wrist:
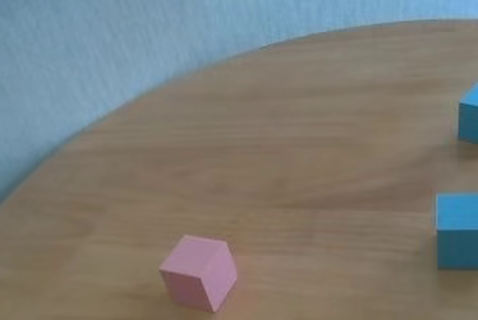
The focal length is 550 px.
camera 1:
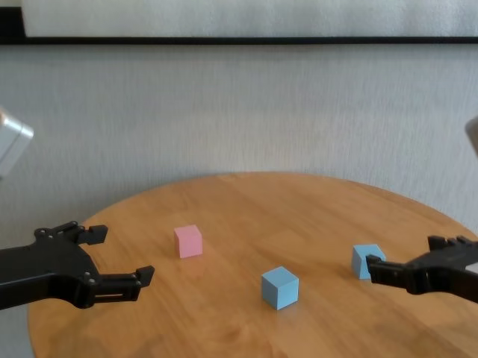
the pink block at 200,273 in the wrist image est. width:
46 millimetres.
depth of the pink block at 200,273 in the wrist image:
304 millimetres.
